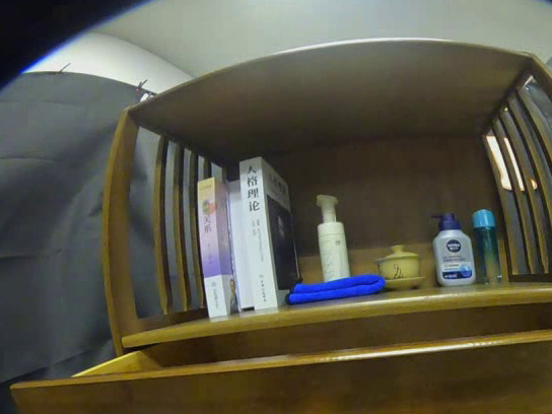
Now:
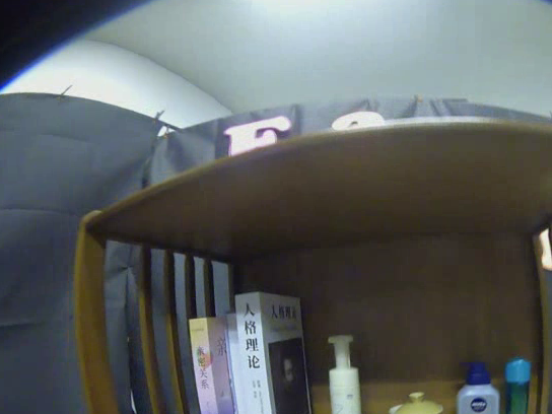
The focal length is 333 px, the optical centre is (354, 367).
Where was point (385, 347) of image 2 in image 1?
[366, 221]
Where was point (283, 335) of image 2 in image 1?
[278, 199]
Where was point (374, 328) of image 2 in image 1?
[355, 206]
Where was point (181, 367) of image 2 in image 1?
[185, 236]
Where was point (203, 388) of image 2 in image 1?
[206, 232]
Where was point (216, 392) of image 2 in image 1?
[218, 236]
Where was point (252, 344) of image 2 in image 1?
[253, 193]
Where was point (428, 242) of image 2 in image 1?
[395, 139]
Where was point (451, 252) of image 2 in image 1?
[414, 146]
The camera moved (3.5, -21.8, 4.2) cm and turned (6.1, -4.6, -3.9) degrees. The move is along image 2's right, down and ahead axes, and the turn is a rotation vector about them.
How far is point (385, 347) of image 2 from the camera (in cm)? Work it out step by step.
In image 1: (366, 221)
Lens distortion: too large to triangulate
Estimated depth ≈ 56.7 cm
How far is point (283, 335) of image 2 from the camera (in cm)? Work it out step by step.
In image 1: (278, 199)
Lens distortion: too large to triangulate
Estimated depth ≈ 47.8 cm
